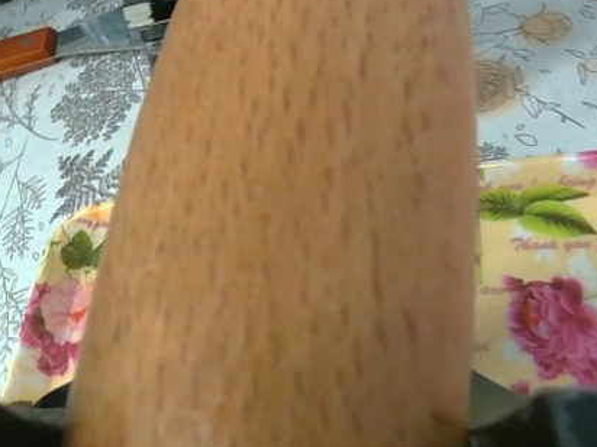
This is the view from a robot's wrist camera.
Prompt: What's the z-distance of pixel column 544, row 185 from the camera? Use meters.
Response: 0.224 meters

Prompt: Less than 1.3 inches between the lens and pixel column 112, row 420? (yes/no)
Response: No

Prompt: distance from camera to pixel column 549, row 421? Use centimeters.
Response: 3.5 centimeters

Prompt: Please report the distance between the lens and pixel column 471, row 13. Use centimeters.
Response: 28.7 centimeters

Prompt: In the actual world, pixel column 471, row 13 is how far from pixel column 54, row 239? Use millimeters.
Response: 214 millimeters

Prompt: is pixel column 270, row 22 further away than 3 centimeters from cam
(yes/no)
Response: Yes

